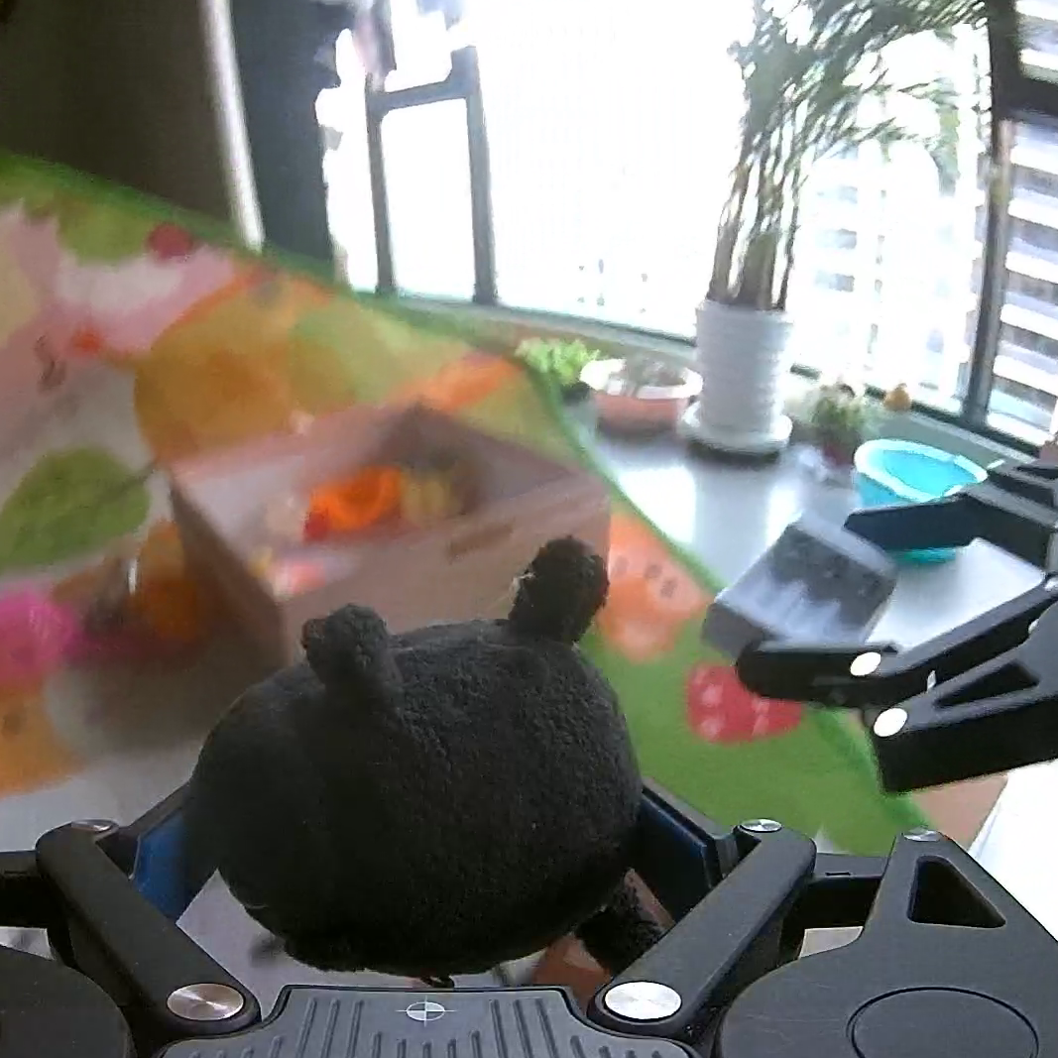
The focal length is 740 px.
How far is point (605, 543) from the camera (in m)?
0.41
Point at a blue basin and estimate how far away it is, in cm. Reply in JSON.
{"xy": [891, 469], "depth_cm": 150.8}
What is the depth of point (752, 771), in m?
0.29
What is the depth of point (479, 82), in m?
2.42
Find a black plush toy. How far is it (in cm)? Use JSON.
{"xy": [428, 800], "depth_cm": 10.0}
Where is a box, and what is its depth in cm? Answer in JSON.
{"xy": [456, 567], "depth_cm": 35.7}
